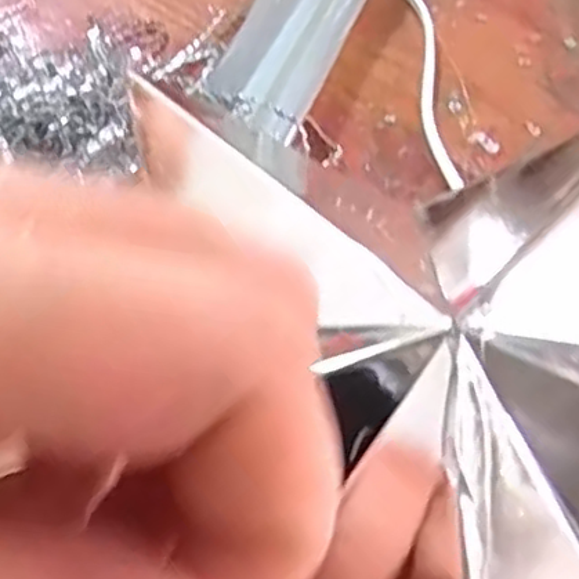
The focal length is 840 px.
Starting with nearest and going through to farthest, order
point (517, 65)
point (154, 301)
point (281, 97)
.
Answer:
point (154, 301) < point (281, 97) < point (517, 65)

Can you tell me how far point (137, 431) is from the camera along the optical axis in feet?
0.265

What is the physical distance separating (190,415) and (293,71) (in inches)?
10.49

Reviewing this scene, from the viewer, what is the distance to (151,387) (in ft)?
0.261

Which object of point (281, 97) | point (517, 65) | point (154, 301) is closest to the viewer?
point (154, 301)

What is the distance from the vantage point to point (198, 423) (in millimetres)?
82

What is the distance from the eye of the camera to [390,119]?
1.129 feet

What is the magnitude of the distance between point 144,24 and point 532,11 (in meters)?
0.177

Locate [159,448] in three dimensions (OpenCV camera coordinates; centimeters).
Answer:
(-1.3, 1.6, 8.3)

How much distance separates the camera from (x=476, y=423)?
0.500ft

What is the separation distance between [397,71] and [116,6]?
0.433ft

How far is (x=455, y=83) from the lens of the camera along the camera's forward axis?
0.359m

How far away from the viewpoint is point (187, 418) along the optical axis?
0.266 ft

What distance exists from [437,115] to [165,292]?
11.27 inches

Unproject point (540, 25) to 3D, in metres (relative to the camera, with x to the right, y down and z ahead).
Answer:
(0.112, -0.118, 0.388)

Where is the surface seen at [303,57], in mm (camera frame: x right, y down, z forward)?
(5, -92, 335)

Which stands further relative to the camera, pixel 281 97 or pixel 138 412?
pixel 281 97

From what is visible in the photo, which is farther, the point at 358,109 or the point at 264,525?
the point at 358,109

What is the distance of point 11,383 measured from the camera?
0.253 feet

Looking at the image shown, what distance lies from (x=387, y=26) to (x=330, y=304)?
25.0cm

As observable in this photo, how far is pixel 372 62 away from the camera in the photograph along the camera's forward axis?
0.364 meters

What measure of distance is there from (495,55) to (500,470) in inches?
10.31

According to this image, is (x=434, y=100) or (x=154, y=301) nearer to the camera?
(x=154, y=301)
